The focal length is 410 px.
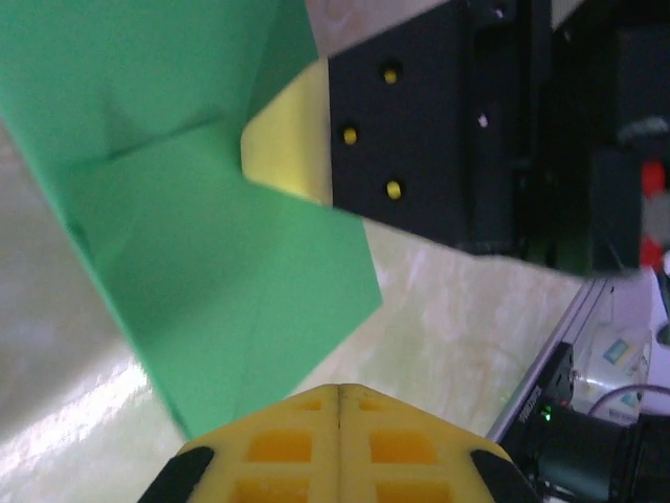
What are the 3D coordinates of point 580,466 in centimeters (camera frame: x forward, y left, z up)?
(30.1, -18.1, -15.9)

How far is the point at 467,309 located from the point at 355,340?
0.10 meters

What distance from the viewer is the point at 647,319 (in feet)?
1.83

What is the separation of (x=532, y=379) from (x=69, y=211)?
364 mm

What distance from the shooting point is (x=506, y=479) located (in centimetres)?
5.6

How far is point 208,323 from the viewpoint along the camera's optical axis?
12.6 cm

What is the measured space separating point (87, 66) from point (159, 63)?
0.02 metres

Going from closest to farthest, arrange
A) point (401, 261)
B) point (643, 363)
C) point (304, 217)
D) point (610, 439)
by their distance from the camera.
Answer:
point (304, 217)
point (401, 261)
point (610, 439)
point (643, 363)

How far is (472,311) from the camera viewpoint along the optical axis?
25.8cm

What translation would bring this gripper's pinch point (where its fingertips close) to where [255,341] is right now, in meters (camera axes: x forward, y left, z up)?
(0.044, 0.028, -0.001)

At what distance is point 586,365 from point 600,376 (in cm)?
1.8

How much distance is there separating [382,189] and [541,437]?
1.041ft

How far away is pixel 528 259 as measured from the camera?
0.334 feet

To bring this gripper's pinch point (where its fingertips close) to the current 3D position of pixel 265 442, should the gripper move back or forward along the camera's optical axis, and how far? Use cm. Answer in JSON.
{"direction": "back", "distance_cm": 2.3}

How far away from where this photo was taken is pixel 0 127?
0.09 metres

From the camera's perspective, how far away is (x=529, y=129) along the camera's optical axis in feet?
0.32

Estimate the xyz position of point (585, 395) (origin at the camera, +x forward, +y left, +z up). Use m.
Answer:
(0.492, -0.303, -0.174)

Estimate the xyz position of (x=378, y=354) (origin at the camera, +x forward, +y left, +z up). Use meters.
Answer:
(0.190, -0.020, -0.048)

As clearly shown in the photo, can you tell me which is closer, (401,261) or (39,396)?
(39,396)

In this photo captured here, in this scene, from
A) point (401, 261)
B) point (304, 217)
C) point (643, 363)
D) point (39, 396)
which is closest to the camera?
point (39, 396)

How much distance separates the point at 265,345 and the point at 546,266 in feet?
0.30

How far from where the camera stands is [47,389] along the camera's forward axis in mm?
97

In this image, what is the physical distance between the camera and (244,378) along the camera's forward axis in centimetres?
13.7

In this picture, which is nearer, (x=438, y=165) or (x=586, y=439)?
(x=438, y=165)

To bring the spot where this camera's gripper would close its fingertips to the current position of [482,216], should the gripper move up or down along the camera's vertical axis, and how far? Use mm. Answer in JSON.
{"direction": "up", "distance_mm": 38}

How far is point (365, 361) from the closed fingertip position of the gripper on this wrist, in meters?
0.09
